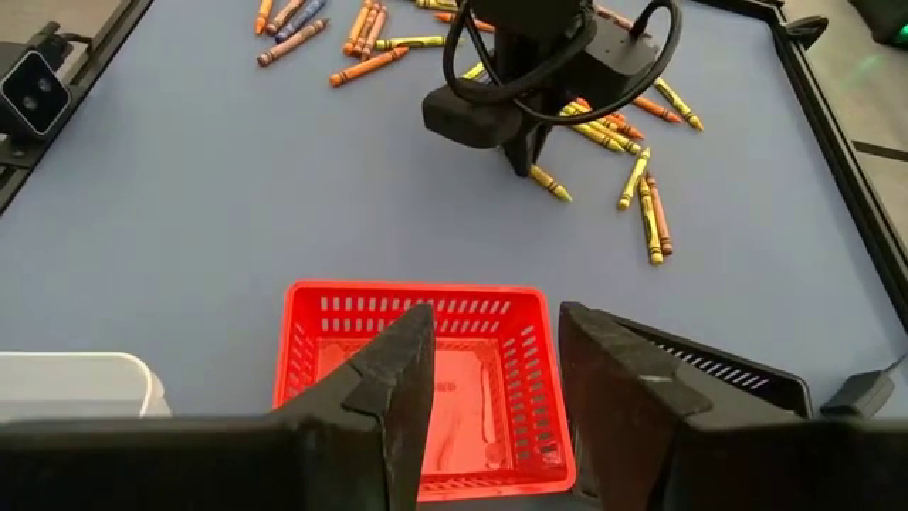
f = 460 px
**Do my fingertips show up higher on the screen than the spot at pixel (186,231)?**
No

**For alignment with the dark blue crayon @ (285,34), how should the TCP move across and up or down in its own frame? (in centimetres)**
Left: 16.6 cm, then up: 9.5 cm

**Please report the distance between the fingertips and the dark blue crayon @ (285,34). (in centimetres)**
42.3 cm

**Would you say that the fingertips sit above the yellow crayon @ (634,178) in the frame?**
No

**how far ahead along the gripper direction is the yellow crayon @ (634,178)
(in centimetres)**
32.7 cm

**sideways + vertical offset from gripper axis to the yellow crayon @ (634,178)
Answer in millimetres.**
Right: 158 mm, then down: 29 mm

